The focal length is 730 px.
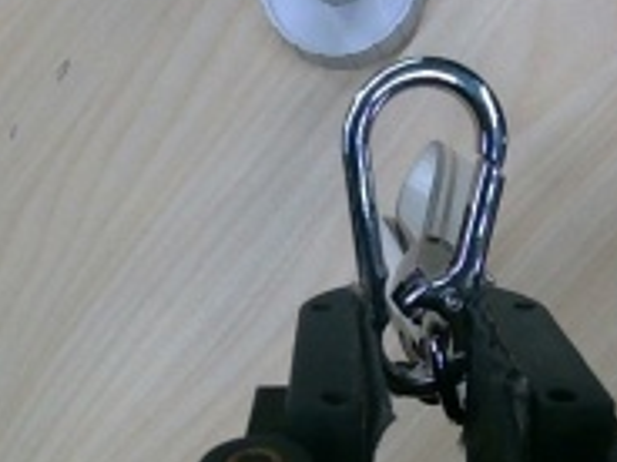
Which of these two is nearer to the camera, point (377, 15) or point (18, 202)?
point (377, 15)

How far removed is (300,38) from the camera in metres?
0.269

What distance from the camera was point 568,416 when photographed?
68 mm

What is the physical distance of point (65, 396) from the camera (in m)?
0.300

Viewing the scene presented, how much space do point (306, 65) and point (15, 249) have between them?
5.56 inches

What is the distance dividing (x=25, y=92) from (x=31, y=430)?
0.139 meters

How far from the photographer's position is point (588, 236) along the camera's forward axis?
255 mm

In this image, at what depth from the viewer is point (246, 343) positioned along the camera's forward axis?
283mm

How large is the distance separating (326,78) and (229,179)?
0.053m

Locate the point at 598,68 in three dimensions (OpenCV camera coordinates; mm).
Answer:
(103, -58, 257)

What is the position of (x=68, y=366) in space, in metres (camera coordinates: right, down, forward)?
(-0.097, 0.056, 0.300)

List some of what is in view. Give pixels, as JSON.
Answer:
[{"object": "shiny metal clip", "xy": [424, 172]}]

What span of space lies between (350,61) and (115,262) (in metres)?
0.121

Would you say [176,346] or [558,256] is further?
[176,346]

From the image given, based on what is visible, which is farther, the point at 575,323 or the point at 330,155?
the point at 330,155

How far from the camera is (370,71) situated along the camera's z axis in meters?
0.276

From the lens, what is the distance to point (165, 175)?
0.293 meters

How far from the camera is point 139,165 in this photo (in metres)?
0.296
